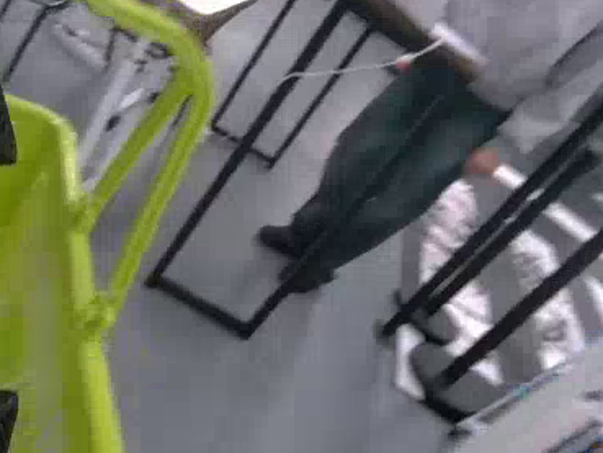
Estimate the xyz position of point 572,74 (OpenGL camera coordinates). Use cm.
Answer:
(58.7, 32.9, -147.2)

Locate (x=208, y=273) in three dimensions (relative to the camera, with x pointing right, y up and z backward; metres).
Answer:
(-0.247, -0.126, -1.684)

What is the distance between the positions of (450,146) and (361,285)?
2.070ft

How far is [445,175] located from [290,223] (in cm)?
48.5

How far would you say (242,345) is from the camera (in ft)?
5.126

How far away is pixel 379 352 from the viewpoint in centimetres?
183.4

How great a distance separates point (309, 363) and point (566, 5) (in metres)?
0.989

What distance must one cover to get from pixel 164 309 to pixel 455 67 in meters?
0.859

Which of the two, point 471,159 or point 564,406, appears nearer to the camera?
point 564,406

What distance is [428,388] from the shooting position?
5.852 ft

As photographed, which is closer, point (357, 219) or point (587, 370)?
point (587, 370)

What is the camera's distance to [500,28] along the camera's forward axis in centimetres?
146.5

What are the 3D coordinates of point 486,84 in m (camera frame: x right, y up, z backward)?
(0.414, 0.319, -1.515)

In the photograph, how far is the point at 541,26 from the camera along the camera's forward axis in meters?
1.425

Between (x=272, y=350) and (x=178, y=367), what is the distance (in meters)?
0.281

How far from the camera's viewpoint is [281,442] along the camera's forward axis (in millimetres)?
1393

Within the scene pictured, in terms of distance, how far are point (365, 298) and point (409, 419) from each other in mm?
437

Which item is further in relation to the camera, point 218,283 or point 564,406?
point 218,283

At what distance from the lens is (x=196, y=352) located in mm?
1467

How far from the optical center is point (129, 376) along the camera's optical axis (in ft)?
4.309

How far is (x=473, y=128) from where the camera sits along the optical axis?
1.559 meters
